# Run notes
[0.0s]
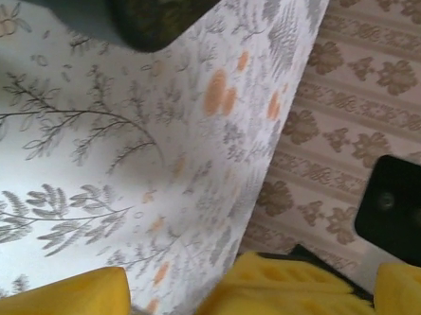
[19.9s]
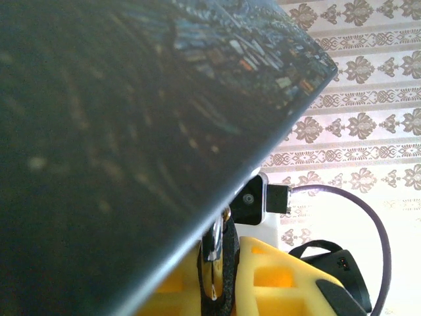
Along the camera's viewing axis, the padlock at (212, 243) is 72mm out.
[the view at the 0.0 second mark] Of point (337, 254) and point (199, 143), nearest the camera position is point (199, 143).
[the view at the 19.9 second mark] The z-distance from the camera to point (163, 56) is 66mm.
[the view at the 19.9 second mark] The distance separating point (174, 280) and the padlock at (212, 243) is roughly 14mm.
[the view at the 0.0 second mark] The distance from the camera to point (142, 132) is 221mm.
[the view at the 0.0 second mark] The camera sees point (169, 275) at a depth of 352mm.
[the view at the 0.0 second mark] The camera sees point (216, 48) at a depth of 274mm.
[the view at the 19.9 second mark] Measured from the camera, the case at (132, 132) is 54mm away.
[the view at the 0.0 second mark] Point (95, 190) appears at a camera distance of 199mm.
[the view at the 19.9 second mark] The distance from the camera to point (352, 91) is 648mm.
